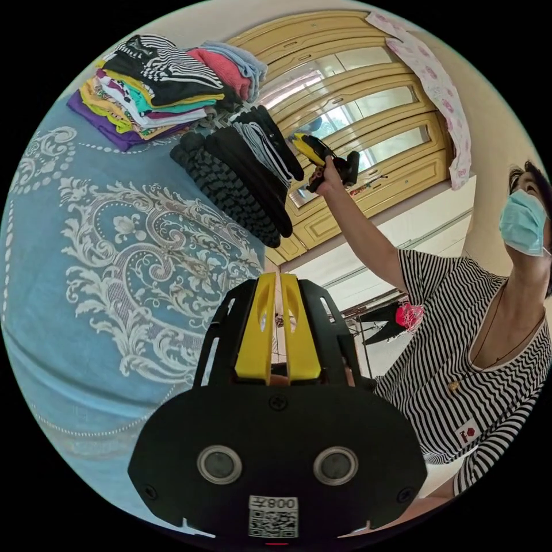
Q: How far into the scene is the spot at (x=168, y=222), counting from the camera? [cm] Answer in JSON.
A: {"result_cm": 23.0}
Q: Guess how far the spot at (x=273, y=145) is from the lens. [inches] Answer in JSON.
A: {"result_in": 20.0}
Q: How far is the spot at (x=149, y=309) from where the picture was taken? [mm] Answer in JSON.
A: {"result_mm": 163}
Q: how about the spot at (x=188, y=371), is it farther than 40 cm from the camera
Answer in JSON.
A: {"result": false}
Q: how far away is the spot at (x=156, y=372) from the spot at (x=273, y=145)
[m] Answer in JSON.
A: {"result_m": 0.754}
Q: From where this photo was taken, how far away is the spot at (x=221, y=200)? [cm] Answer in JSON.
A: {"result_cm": 36.0}
